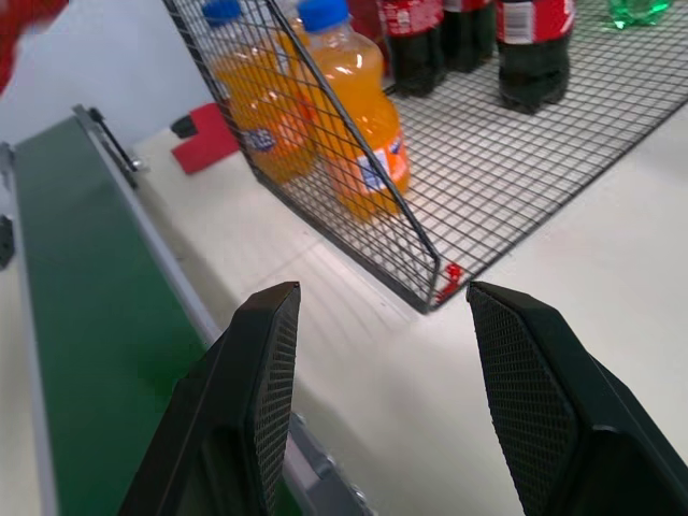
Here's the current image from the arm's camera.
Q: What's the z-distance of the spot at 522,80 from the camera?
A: The depth is 361 millimeters.
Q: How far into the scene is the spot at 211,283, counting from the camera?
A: Estimated at 345 millimeters.
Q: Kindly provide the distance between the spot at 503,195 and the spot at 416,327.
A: approx 132 millimeters
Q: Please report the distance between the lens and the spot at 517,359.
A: It's roughly 76 millimeters from the lens.
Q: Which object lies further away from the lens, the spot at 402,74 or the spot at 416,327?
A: The spot at 402,74, by depth.
